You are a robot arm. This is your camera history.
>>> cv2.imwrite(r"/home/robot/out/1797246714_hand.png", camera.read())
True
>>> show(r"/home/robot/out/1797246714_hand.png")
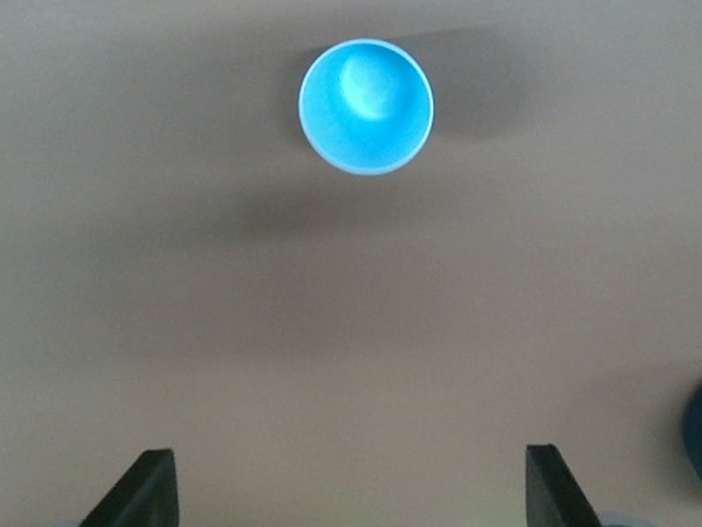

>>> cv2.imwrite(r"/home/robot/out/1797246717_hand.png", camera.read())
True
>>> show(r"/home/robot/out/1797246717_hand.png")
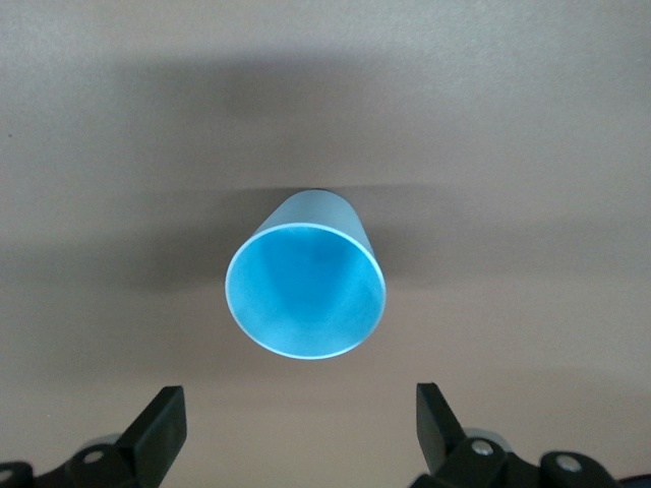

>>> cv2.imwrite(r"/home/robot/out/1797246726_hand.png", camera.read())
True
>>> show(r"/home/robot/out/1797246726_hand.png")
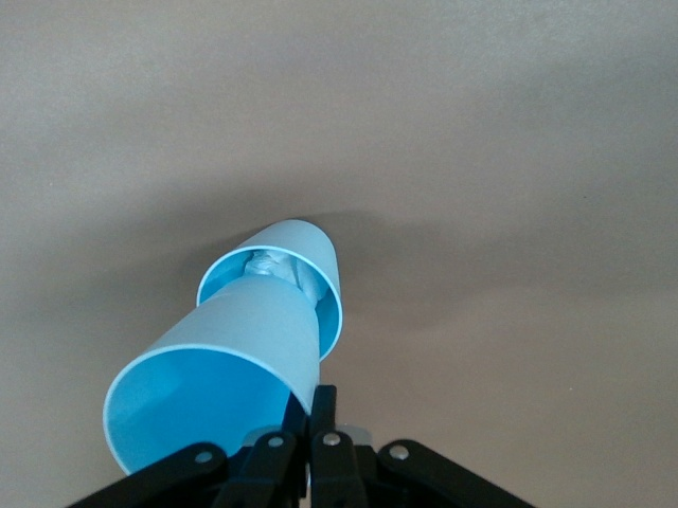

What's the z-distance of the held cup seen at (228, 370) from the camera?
The depth of the held cup seen at (228, 370) is 203 millimetres.
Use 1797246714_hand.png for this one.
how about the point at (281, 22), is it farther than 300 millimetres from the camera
Yep.
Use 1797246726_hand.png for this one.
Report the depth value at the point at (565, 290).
The distance from the camera to the point at (565, 290) is 283 millimetres.
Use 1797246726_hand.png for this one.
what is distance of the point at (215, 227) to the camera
Relative to the camera, the point at (215, 227) sits at a depth of 277 millimetres.
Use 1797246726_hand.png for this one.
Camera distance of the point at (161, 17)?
Looking through the camera, the point at (161, 17) is about 235 millimetres away.
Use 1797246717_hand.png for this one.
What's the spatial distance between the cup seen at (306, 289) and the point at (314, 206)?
Measured point to point, the cup seen at (306, 289) and the point at (314, 206) are 68 millimetres apart.
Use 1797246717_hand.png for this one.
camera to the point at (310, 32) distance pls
The point at (310, 32) sits 212 millimetres from the camera.
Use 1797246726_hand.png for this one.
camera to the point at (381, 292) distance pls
From where the picture was taken, the point at (381, 292) is about 295 millimetres away.
